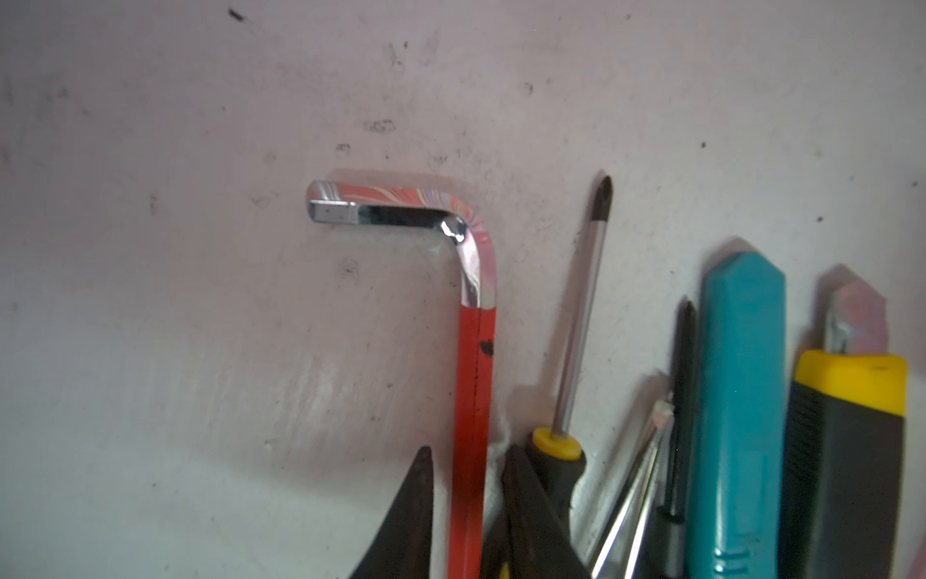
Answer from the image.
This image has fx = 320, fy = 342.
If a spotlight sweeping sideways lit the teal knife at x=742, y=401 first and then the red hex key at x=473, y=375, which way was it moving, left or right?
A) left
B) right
A)
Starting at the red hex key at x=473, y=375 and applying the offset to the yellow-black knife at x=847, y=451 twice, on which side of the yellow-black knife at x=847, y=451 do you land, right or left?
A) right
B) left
A)
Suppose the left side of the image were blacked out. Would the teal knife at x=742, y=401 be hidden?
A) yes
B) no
B)
